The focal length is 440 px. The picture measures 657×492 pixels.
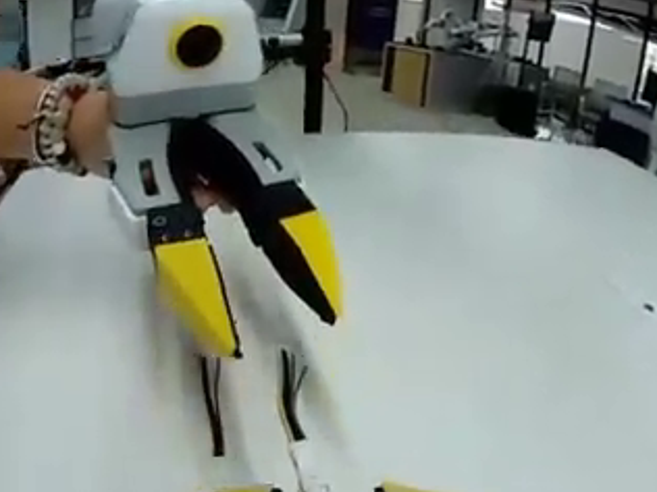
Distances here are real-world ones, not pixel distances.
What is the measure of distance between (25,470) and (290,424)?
0.14 m

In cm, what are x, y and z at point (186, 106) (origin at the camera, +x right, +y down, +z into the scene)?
(-7.0, -7.1, 20.2)

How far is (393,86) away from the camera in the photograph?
5347 mm

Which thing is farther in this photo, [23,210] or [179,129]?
[23,210]

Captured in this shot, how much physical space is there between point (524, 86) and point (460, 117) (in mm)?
1089

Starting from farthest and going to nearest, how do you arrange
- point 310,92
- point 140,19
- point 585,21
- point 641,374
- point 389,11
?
point 389,11 > point 585,21 > point 310,92 > point 641,374 > point 140,19

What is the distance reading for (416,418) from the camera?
8.28 inches

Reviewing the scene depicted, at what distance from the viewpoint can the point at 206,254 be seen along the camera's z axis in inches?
6.45

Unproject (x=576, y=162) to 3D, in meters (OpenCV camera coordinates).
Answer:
(0.466, -0.168, 0.724)

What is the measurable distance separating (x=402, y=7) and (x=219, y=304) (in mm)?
6960

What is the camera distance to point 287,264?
7.27 inches

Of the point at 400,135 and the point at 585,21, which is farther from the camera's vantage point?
the point at 585,21

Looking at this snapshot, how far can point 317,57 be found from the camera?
73.6 centimetres

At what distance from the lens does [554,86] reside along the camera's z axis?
16.112 feet

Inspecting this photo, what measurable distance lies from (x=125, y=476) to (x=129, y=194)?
129mm

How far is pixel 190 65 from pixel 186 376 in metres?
0.16

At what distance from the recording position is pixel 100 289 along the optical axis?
289 millimetres

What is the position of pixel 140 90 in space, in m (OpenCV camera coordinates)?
(-0.086, -0.075, 0.182)

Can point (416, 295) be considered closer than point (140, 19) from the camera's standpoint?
No

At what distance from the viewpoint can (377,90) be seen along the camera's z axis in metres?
5.75

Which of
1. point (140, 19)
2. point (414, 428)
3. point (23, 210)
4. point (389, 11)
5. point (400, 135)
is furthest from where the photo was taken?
point (389, 11)

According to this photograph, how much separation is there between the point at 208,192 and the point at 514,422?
209 millimetres

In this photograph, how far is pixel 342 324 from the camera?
274 millimetres
